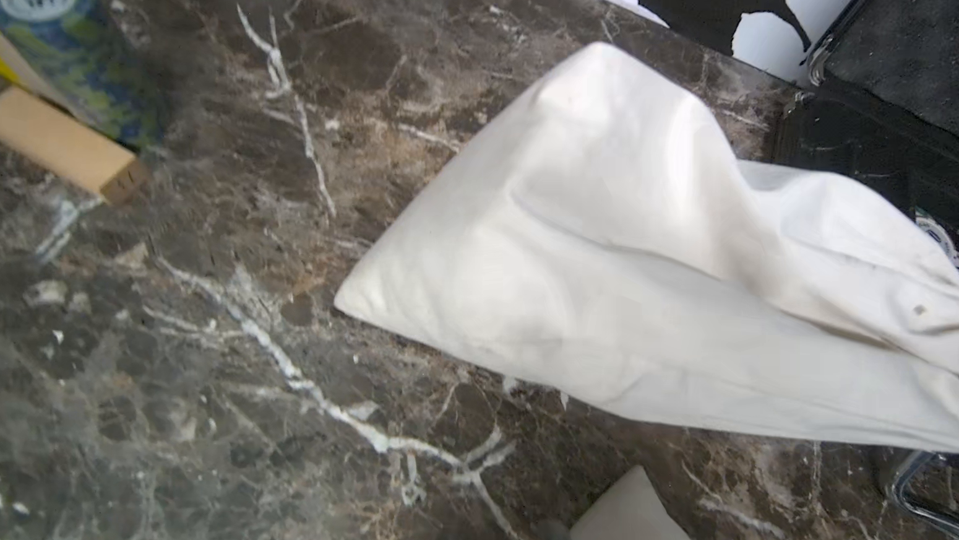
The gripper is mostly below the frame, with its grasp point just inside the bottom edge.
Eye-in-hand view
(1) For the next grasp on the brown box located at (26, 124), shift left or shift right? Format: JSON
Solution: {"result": "left"}
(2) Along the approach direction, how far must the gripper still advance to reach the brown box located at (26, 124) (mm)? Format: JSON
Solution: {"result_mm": 160}
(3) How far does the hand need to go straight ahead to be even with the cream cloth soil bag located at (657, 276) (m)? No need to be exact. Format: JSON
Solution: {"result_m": 0.07}
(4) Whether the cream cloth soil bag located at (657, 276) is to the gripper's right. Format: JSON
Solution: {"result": true}
